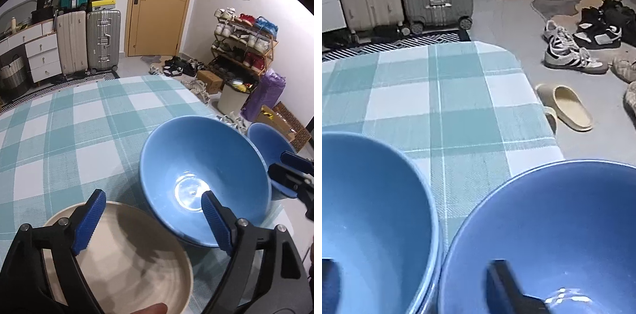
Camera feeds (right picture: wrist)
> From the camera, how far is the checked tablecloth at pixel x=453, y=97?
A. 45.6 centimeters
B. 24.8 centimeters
A.
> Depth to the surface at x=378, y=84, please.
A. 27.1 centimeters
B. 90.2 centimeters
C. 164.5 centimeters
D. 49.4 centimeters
D.
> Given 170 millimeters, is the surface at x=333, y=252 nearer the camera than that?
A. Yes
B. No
B.
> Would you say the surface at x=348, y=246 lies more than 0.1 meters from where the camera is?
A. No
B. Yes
B.
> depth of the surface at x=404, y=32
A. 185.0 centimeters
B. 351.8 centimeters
A.
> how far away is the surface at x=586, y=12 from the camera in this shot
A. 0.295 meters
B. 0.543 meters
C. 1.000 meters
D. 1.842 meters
D.
